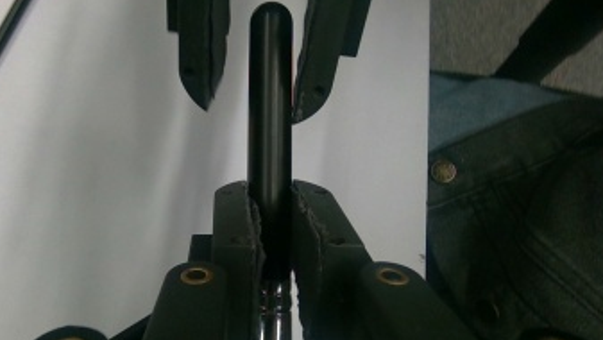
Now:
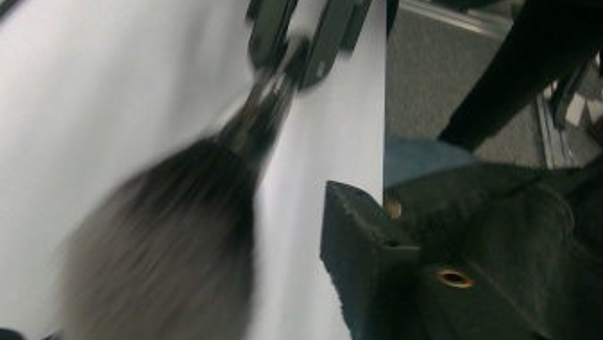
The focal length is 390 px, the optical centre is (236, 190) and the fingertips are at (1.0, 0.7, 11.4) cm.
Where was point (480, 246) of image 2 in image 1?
[549, 212]
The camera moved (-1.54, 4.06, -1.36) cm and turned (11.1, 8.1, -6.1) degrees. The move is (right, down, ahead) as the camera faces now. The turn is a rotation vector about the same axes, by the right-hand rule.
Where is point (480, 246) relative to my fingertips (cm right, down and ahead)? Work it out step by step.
In image 1: (549, 212)
Lens distortion: small
Corrected for the turn = (549, 212) rotated by (-11.1, -8.1, 6.1) degrees = (469, 313)
Parallax in y = 313 - 246 = 67 px
Pixels from centre = 313 - 190 = 123 px
Depth = (focal length * move down - pixels from centre * move ahead) / parallax = (390 * 4.06 - 123 * (-1.36)) / 67 = (1583.4 - (-167.28)) / 67 = 1750.68 / 67 = 26.1 cm
Right of the camera ≈ 16.5 cm
Down from the camera ≈ 3.8 cm
Offset = (right, down, depth) - fingertips = (16.5, 3.8, 26.1) - (1.0, 0.7, 11.4) = (15.5, 3.1, 14.7) cm
Between the fingers? no
